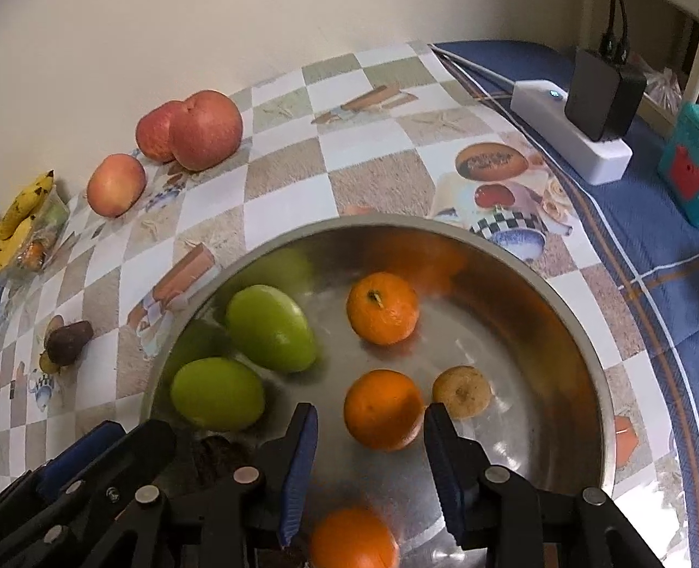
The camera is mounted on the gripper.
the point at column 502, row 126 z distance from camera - 22.3 centimeters.
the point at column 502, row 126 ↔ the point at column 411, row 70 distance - 14.9 centimeters.
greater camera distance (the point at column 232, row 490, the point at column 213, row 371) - The point at column 213, row 371.
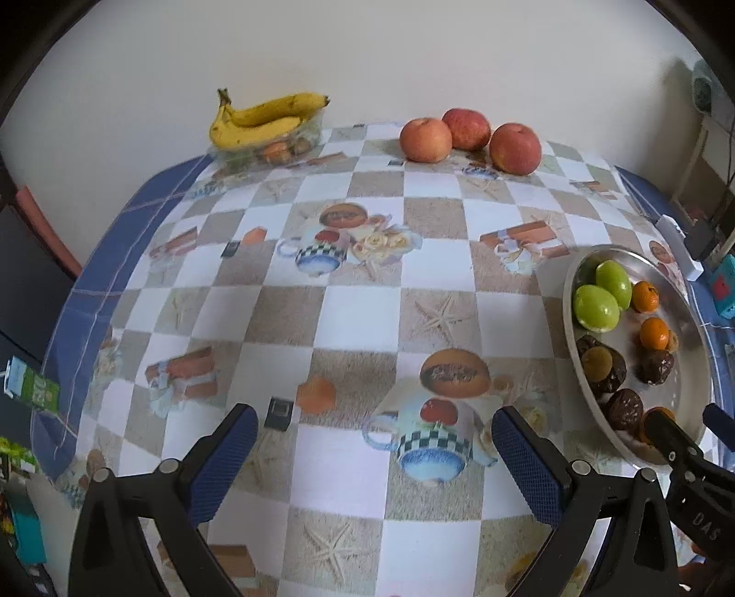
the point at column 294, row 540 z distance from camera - 14.7 centimeters.
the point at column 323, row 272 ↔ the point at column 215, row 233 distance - 17.3 centimeters.
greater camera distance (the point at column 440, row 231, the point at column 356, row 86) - The point at column 356, row 86.
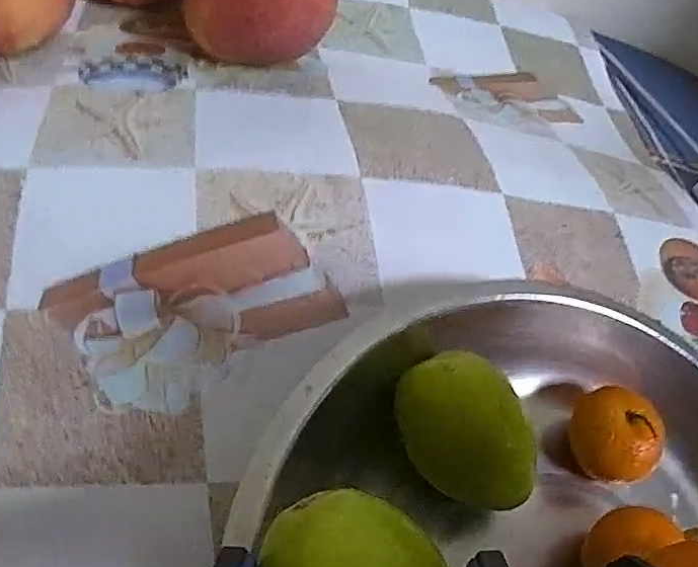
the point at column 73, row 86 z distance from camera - 25.4 centimeters.
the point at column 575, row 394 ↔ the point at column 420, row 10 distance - 27.5 centimeters.
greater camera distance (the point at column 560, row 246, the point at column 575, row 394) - The point at column 560, row 246.
